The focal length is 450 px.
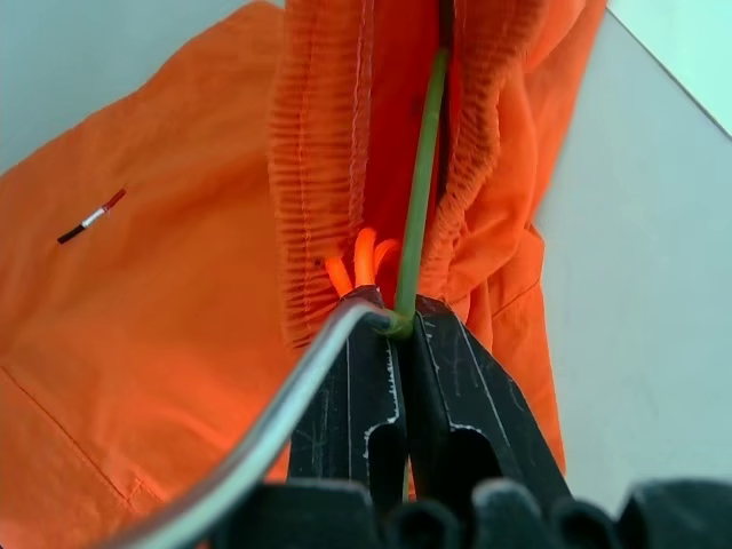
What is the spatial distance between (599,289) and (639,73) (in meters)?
0.122

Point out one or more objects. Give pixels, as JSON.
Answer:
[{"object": "wire hanger", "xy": [418, 184]}]

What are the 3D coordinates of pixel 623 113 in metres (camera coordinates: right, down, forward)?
(0.144, -0.087, 0.243)

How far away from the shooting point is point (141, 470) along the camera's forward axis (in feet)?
0.662

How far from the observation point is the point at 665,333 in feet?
0.754

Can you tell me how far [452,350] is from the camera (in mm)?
71

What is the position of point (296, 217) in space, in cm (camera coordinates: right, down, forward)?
(-1.6, -1.4, 11.5)

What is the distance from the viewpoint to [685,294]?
23.3cm

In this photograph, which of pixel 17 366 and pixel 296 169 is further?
pixel 17 366

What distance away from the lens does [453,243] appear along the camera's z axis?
120mm

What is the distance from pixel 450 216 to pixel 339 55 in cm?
4.8

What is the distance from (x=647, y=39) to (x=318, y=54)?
231mm

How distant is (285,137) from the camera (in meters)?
0.111

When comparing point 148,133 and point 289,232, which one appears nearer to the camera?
point 289,232

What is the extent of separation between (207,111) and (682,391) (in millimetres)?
293

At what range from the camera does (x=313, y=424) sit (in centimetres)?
6.0

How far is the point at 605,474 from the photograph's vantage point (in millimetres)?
213

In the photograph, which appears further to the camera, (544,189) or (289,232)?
(544,189)
